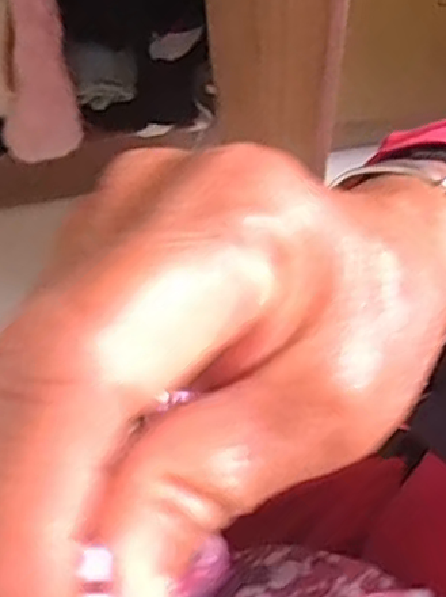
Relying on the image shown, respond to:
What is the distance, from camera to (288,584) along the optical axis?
0.295 m

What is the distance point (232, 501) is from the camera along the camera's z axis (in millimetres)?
137

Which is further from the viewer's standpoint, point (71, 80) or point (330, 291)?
point (71, 80)

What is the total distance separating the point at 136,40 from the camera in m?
1.032

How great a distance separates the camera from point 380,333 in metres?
0.146

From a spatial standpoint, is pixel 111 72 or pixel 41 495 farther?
pixel 111 72

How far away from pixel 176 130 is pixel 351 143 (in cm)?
27.2

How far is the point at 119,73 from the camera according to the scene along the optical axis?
1039 mm

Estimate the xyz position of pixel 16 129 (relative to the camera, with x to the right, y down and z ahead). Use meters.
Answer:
(-0.273, -0.225, 1.055)

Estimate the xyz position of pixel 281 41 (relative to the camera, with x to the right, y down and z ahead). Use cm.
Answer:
(4.7, -20.6, 61.7)

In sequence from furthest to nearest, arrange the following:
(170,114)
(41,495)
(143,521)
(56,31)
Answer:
1. (170,114)
2. (56,31)
3. (143,521)
4. (41,495)

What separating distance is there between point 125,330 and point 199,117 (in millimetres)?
1065

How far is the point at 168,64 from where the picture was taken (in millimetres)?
1065

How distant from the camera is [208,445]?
0.137 m

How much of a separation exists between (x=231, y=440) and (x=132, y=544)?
0.023 m

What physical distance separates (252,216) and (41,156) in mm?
1021

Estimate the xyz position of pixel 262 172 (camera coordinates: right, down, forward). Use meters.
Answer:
(0.007, -0.021, 0.130)

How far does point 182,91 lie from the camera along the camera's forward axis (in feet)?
3.605

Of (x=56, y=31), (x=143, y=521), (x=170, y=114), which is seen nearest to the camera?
(x=143, y=521)

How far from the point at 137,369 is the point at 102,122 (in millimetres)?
1037

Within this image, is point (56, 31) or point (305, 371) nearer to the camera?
point (305, 371)

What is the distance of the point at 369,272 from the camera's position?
14.7 cm
